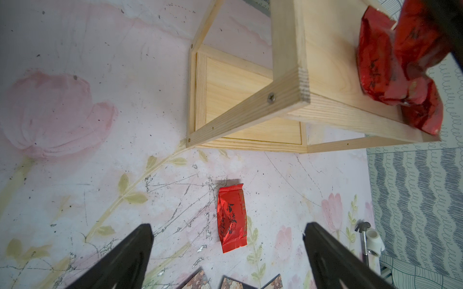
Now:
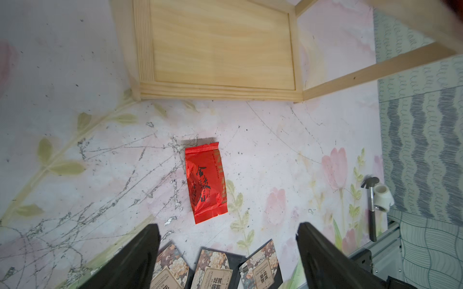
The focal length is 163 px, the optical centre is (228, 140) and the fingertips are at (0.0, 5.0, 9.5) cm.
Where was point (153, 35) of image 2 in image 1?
[206, 103]
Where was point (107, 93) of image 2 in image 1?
[169, 142]
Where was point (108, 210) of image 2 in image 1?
[158, 235]
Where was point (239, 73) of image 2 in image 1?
[261, 130]
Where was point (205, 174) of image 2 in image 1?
[233, 210]
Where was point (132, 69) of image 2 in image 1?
[190, 126]
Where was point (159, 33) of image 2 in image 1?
[210, 101]
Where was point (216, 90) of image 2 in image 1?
[245, 143]
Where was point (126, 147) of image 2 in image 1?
[176, 183]
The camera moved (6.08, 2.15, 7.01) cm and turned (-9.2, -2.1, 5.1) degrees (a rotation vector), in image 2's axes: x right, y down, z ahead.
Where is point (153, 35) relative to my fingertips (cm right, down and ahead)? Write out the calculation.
In image 1: (206, 103)
Lens distortion: small
Without the rotation = (206, 103) rotated by (9.2, 2.1, -5.1) degrees = (207, 76)
Parallax in x = 207 - 153 = 54 px
Pixels from centre = 207 - 228 = -21 px
Depth = (focal length * move right - pixels from centre * move ahead) / parallax = (163 * 6.08 - (-21) * 7.01) / 54 = (991.04 - (-147.21)) / 54 = 1138.25 / 54 = 21.1 cm
Right of the camera ~ -9.7 cm
Down from the camera ~ -12.8 cm
From the fingertips = (right, down, depth) - fingertips = (-9.7, -12.8, 21.1) - (0.0, 5.0, 9.5) = (-9.7, -17.8, 11.6) cm
Between the fingers? no
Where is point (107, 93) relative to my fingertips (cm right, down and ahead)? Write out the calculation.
In image 1: (169, 142)
Lens distortion: small
Without the rotation = (169, 142) rotated by (9.2, 2.1, -5.1) degrees = (174, 121)
Parallax in x = 174 - 107 = 67 px
Pixels from centre = 174 - 228 = -54 px
Depth = (focal length * move right - pixels from centre * move ahead) / parallax = (163 * 6.08 - (-54) * 7.01) / 67 = (991.04 - (-378.54)) / 67 = 1369.58 / 67 = 20.4 cm
Right of the camera ~ -15.2 cm
Down from the camera ~ -5.5 cm
From the fingertips = (right, down, depth) - fingertips = (-15.2, -5.5, 20.4) - (0.0, 5.0, 9.5) = (-15.2, -10.5, 10.9) cm
Between the fingers? no
